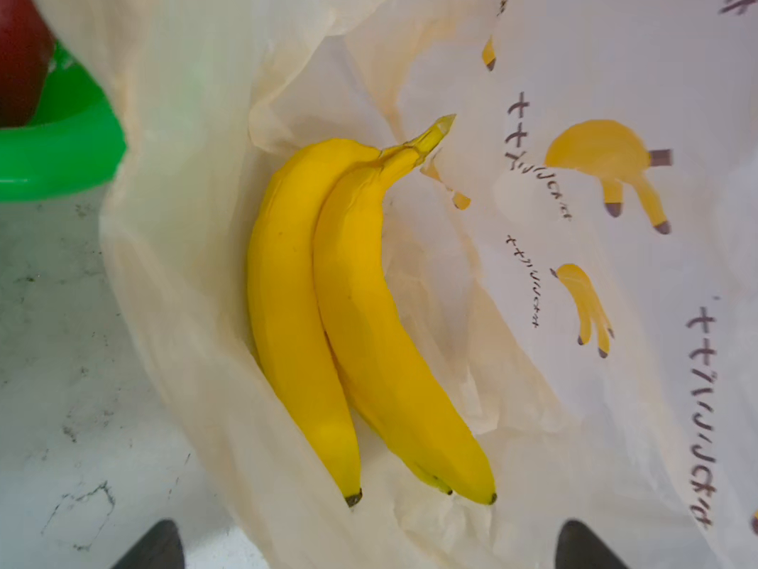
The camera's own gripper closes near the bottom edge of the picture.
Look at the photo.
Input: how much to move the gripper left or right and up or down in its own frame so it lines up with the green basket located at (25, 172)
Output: To line the gripper up with the green basket located at (25, 172) in its own frame, it should move 82 millimeters left and 57 millimeters up.
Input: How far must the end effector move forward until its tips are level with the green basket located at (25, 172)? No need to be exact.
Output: Along the tool axis, the green basket sits beyond the tool tip by 52 millimeters.
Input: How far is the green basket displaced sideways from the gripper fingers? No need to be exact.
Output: The sideways correction needed to align the end effector with the green basket is 82 millimeters left.
